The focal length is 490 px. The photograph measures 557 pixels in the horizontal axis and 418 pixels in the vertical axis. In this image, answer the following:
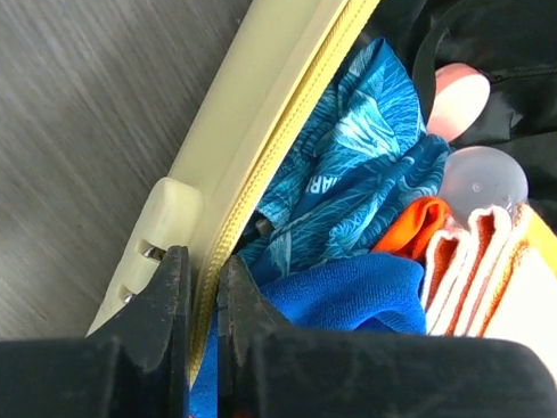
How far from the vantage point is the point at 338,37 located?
131 millimetres

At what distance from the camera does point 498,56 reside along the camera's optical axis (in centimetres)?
29.9

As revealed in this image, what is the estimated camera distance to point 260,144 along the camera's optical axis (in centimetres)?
13.0

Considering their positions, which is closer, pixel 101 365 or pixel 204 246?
pixel 101 365

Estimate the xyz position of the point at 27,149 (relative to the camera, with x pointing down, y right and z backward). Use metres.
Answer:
(-0.026, -0.109, -0.200)

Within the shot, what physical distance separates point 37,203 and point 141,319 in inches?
5.75

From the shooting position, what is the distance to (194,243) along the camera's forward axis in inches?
5.46

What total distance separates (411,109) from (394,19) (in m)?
0.045

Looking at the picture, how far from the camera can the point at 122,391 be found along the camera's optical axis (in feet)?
0.137

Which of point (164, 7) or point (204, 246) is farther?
point (164, 7)

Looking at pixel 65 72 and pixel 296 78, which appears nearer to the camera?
pixel 296 78

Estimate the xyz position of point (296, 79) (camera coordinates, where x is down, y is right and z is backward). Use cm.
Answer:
(-3.4, 0.4, -13.0)

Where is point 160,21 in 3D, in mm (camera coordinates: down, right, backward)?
(-89, -56, -226)

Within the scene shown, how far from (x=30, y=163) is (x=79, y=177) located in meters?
0.023

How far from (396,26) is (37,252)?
20.3 centimetres

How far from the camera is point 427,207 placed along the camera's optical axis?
0.229 metres

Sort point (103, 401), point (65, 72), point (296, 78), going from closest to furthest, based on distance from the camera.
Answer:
point (103, 401), point (296, 78), point (65, 72)

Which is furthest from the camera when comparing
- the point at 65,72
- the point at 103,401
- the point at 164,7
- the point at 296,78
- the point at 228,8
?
the point at 228,8

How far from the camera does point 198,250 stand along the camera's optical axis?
13.6cm

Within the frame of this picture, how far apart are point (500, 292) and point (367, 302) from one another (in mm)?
74

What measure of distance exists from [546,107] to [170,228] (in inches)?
10.78

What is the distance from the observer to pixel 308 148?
0.229 meters

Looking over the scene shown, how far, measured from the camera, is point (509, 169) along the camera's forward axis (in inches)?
10.73
